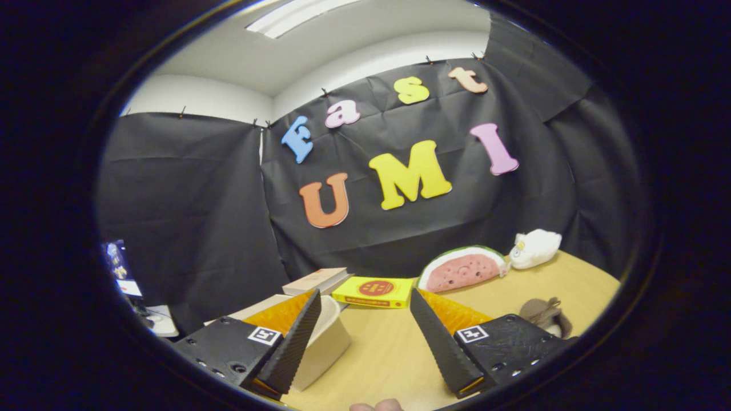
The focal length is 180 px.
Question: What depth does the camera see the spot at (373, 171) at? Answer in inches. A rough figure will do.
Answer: About 37 inches.

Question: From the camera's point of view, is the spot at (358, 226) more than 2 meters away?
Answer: No.

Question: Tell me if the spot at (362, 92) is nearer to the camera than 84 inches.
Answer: Yes.

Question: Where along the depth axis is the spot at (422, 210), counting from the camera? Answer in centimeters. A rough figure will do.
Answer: About 85 centimeters.

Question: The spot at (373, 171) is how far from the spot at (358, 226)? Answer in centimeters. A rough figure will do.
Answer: About 34 centimeters.

